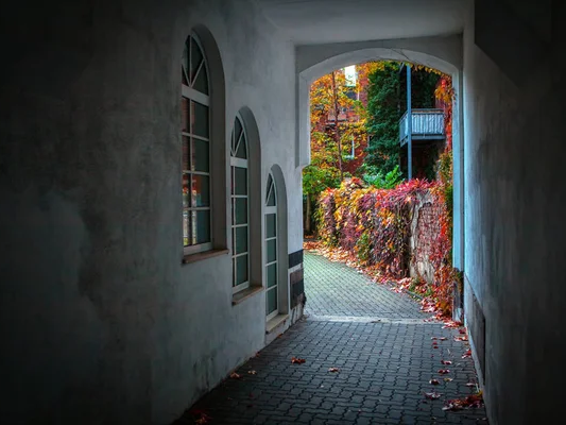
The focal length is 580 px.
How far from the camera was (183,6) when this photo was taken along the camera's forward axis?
579 centimetres

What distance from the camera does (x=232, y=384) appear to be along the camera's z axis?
265 inches

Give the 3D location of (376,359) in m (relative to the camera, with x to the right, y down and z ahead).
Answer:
(1.26, 1.98, 7.86)

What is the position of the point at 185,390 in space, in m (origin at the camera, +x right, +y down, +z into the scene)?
(-0.95, 1.73, 5.71)

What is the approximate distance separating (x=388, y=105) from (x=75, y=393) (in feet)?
93.5

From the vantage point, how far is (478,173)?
6.59 m

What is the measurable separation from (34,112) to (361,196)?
1673 centimetres

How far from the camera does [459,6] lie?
8678mm

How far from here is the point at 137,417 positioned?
4687 millimetres

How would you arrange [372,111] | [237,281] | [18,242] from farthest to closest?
[372,111], [237,281], [18,242]

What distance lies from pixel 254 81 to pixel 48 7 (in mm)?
4864

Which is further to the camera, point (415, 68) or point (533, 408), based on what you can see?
point (415, 68)

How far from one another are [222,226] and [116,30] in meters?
3.06

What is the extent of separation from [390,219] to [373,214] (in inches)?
65.7

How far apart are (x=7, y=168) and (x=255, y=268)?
5659mm

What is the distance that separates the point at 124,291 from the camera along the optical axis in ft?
14.9

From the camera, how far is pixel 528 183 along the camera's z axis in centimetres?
316

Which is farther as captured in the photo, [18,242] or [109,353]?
[109,353]

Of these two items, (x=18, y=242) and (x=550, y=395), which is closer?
(x=550, y=395)

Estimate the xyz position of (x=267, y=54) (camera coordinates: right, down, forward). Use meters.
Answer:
(-0.24, -2.42, 8.98)

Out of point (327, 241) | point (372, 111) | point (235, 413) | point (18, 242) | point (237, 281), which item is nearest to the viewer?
point (18, 242)

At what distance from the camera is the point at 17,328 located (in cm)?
321

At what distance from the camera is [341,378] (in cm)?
696
